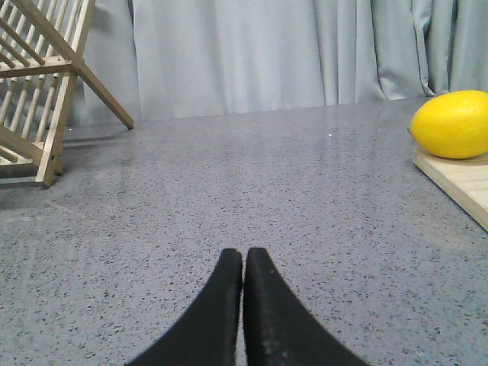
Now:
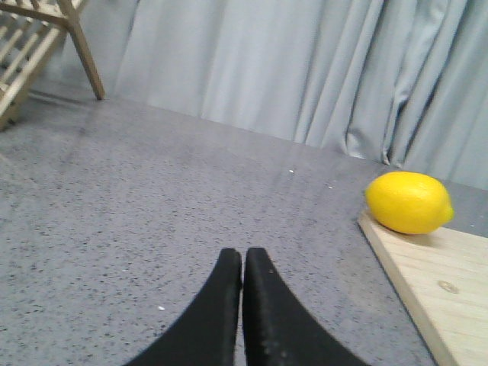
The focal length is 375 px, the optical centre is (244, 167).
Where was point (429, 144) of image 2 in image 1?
[471, 59]
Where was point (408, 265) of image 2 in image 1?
[478, 188]
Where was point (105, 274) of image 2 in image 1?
[171, 283]
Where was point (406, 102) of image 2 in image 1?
[429, 24]
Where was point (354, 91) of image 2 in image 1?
[371, 34]
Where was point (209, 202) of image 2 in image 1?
[254, 189]
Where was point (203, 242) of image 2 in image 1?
[257, 228]
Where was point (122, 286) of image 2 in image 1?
[189, 289]
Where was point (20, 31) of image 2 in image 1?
[37, 90]
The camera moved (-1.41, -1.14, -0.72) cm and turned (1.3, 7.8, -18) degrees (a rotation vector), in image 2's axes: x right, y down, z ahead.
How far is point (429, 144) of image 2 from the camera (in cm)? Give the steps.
In image 1: (471, 59)
Lens distortion: small
Corrected for the turn = (471, 59) rotated by (-1.3, -7.8, 18) degrees = (425, 137)
Parallax in y = 137 − 144 = -7 px, too small to triangulate
Depth by eye ≈ 76.8 cm
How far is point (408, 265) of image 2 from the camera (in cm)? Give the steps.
In image 1: (478, 188)
Lens distortion: small
Corrected for the turn = (478, 188) rotated by (-1.3, -7.8, 18) degrees = (396, 254)
Parallax in x = 396 − 408 = -12 px
Pixels from centre = 396 − 244 = 152 px
Depth = (focal length × move right − pixels from centre × move ahead) / parallax = (375 × (-1.41) − 152 × (-0.72)) / (-12) = (-528.75 − (-109.44)) / (-12) = -419.31 / (-12) = 34.9 cm
